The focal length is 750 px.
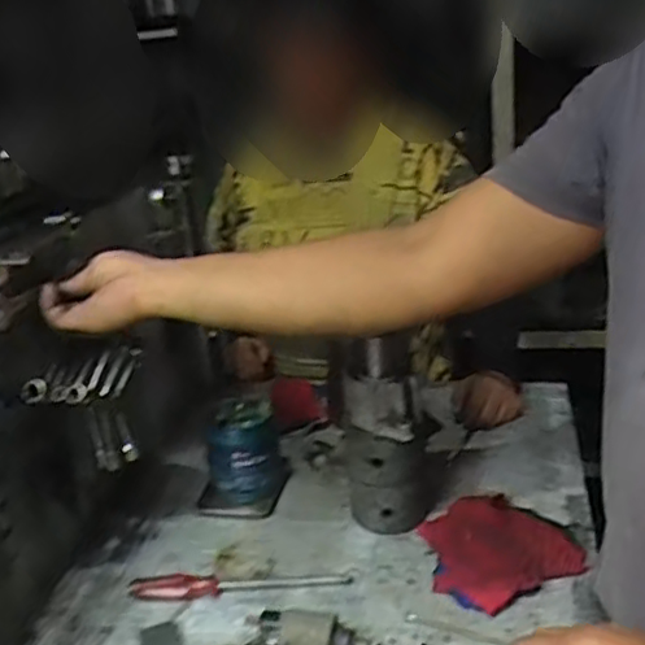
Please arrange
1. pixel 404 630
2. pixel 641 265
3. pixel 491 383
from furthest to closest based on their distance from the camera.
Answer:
pixel 491 383 → pixel 404 630 → pixel 641 265

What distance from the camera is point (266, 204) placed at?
1.26 metres

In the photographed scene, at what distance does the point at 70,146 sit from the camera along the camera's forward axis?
2046 mm

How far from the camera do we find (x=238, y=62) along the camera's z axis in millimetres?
1744

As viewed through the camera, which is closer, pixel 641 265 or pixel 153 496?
pixel 641 265

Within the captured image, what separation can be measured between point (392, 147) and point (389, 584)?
27.98 inches

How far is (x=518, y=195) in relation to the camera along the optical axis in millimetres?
655

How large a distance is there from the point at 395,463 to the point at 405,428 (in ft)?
0.19

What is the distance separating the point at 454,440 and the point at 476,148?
104.8 cm

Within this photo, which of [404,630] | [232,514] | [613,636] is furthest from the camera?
[232,514]

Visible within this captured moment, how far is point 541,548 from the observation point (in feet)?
2.67

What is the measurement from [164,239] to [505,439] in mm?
559

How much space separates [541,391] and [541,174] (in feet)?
1.93

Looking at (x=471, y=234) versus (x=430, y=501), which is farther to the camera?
(x=430, y=501)

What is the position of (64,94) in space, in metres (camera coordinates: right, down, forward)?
(-0.678, -0.600, 1.971)

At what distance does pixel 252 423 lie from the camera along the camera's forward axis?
0.98m

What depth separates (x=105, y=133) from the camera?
2.01 meters

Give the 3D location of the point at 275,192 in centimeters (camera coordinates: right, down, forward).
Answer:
(-7.9, -21.8, 125.8)

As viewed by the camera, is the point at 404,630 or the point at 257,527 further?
the point at 257,527

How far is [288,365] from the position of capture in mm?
1286

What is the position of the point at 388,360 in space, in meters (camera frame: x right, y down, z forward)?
(0.078, 0.044, 0.873)

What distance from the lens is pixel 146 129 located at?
6.492 feet

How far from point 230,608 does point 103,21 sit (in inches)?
60.89
